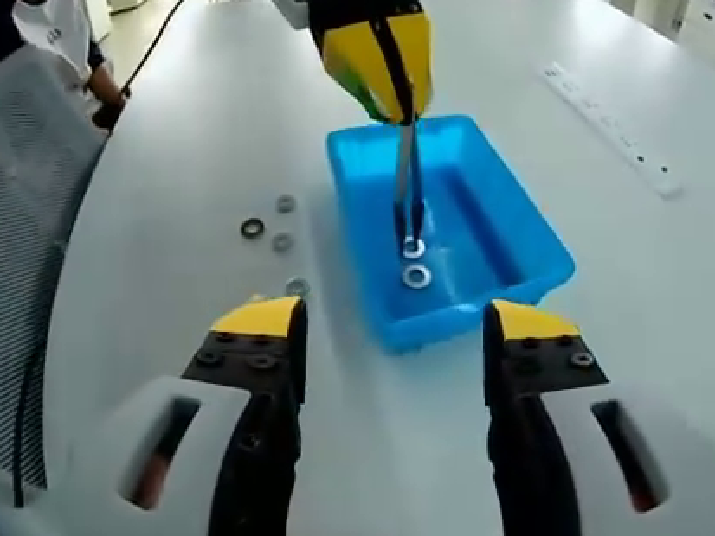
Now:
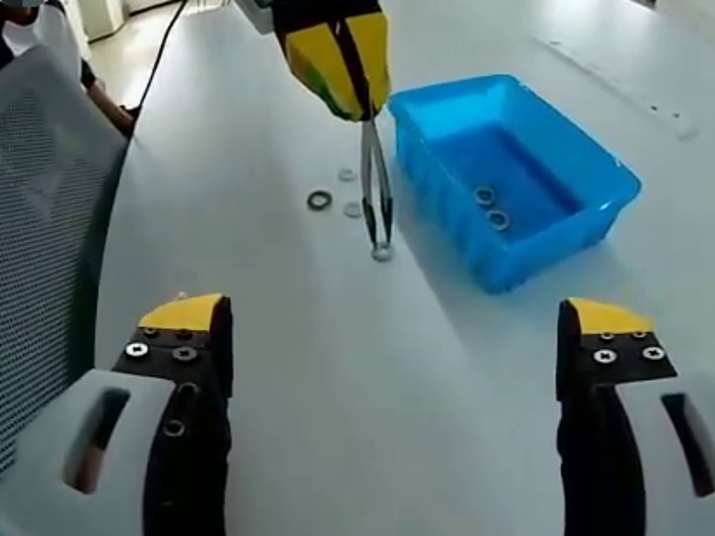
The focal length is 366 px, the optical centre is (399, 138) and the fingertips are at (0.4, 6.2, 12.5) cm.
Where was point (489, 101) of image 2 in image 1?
[443, 142]
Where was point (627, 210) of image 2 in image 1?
[560, 290]
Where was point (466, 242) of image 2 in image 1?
[375, 297]
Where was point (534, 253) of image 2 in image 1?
[448, 320]
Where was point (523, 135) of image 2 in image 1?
[475, 184]
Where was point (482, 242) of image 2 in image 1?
[390, 300]
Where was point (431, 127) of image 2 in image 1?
[361, 166]
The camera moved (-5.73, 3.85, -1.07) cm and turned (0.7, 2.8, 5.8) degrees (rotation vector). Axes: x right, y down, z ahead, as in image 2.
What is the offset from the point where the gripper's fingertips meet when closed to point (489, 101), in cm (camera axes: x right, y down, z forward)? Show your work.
Same point in image 1: (443, 142)
Lens distortion: small
Corrected for the turn = (443, 142) rotated by (-0.7, -2.8, -5.8) degrees = (425, 143)
Disparity in x = 425 - 489 = -64 px
Pixels from centre = 425 - 399 = 26 px
Depth = (focal length * move right - pixels from centre * move ahead) / disparity = (366 * (-5.73) - 26 * (-1.07)) / (-64) = (-2097.18 - (-27.82)) / (-64) = -2069.36 / (-64) = 32.3 cm
Right of the camera ~ 8.1 cm
Down from the camera ~ -3.4 cm
Offset = (right, down, depth) - fingertips = (8.1, -3.4, 32.3) - (0.4, 6.2, 12.5) = (7.7, -9.6, 19.8) cm
Between the fingers? no
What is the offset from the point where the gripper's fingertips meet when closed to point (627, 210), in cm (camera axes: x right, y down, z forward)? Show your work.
Same point in image 1: (560, 290)
Lens distortion: too large to triangulate
Depth by eye ~ 25.3 cm
Right of the camera ~ 18.6 cm
Down from the camera ~ 5.8 cm
Offset = (right, down, depth) - fingertips = (18.6, 5.8, 25.3) - (0.4, 6.2, 12.5) = (18.2, -0.4, 12.8) cm
Between the fingers? no
